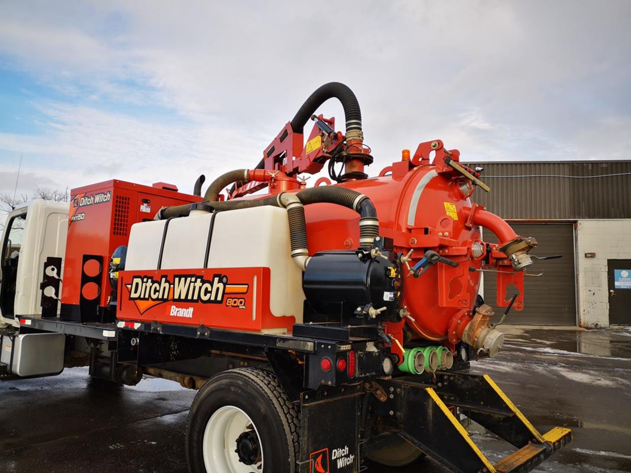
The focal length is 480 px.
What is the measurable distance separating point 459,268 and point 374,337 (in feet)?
3.22

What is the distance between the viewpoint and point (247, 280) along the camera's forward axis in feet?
11.9

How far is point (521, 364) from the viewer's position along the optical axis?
10.4 m

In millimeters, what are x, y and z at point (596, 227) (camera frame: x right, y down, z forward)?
(11025, -354, 18766)

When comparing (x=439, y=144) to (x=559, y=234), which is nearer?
(x=439, y=144)

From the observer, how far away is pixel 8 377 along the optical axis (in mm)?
6578

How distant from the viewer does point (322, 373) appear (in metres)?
3.08

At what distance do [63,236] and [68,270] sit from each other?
28.6 inches

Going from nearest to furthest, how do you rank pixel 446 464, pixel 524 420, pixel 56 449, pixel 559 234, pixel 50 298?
pixel 446 464 < pixel 524 420 < pixel 56 449 < pixel 50 298 < pixel 559 234

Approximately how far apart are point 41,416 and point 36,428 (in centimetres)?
49

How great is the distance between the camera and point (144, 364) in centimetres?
472

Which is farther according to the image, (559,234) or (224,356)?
(559,234)

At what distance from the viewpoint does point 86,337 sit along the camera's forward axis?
6.08m

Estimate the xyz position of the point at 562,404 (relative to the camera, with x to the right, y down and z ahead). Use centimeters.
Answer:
(368, 250, 712)

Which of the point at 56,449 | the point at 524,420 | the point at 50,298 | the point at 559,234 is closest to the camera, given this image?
the point at 524,420

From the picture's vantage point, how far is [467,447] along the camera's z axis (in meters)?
3.22

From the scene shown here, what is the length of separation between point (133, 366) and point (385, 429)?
325cm

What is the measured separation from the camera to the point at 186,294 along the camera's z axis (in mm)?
4141

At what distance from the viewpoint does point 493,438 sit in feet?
18.2

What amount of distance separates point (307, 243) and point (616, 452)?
4.23 m

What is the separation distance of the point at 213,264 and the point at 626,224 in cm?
1957

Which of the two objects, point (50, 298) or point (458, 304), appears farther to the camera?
point (50, 298)

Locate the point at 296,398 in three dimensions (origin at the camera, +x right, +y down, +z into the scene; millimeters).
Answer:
(-133, 1121, 3309)
